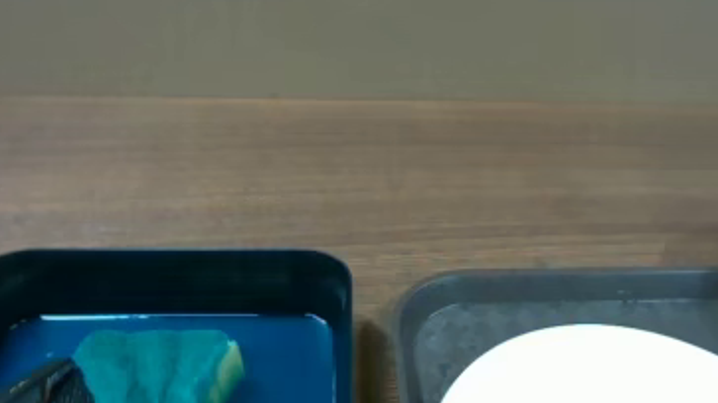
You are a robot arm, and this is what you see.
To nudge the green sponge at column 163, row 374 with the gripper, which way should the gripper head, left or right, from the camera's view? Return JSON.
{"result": "left"}
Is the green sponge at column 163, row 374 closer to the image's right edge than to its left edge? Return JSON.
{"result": "no"}
